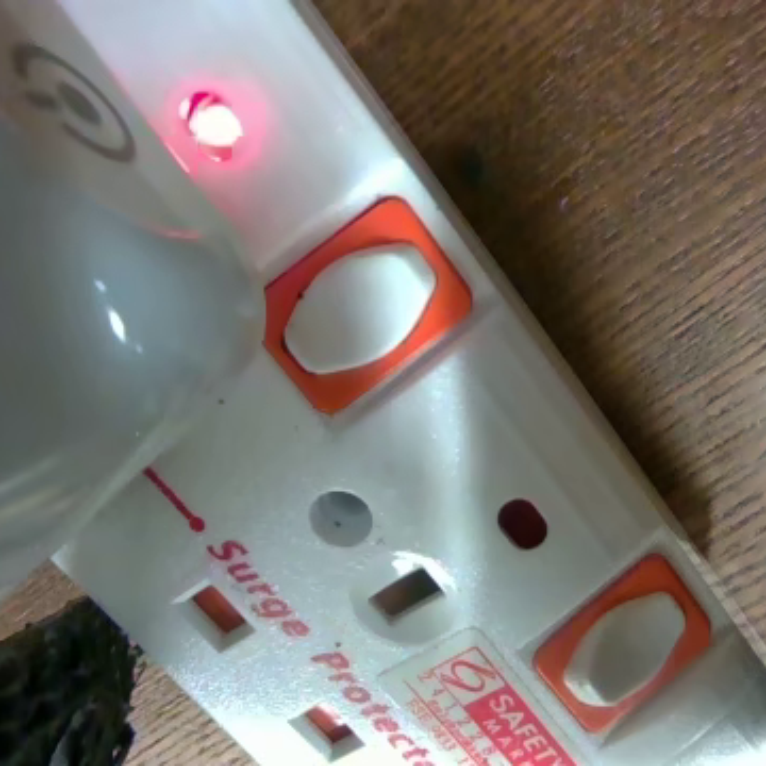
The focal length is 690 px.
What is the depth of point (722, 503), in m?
0.11
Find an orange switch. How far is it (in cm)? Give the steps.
Position in the image: (637, 635)
Opposite edges: (562, 698), (687, 593)
Apparent size = sqrt((687 - 562)^2 + (698 - 593)^2) = 163 px
Physical size ≈ 2.1 cm
Distance from the camera = focal length * physical size / apparent size = 690 * 2.1 / 163 = 8.9 cm
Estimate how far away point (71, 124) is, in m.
0.04
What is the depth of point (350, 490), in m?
0.08
